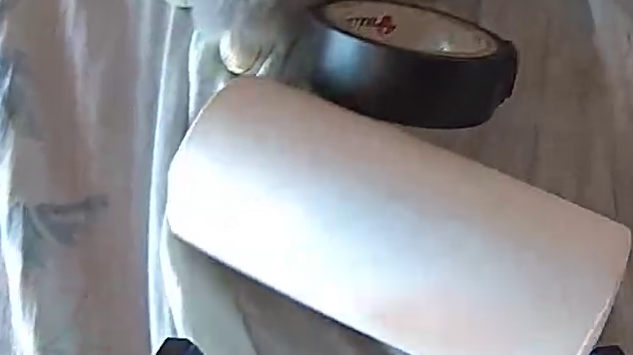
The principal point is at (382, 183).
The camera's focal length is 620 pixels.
Roughly where is the white paper roll relative to the camera, in centimeters? Use x right, y down, z forward for the axes and give x, y, z.
Answer:
(0.4, 1.1, 12.5)
